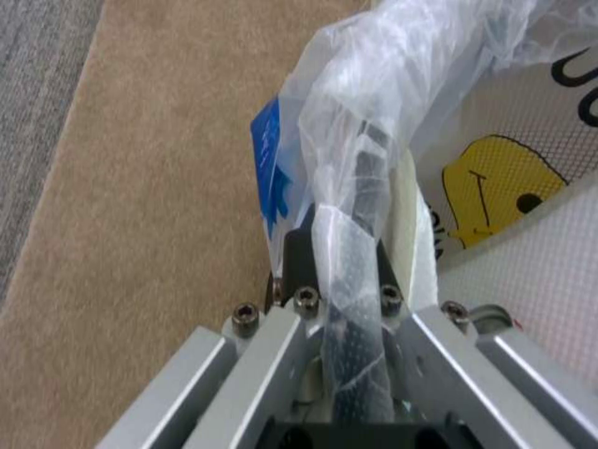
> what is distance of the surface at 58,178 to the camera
37.9 centimeters
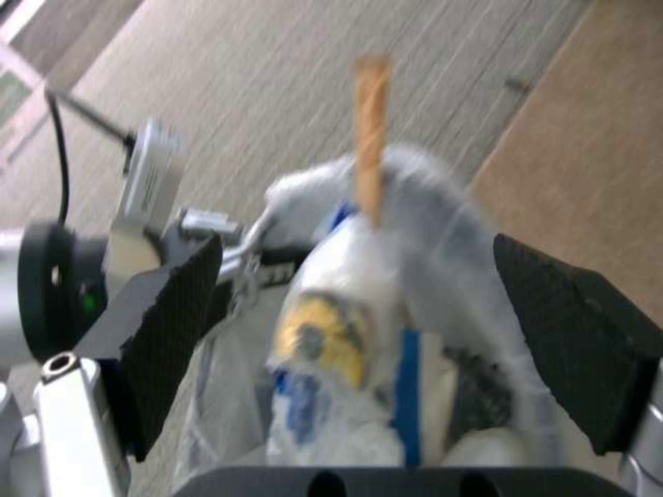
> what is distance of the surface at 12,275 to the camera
21.1 centimeters
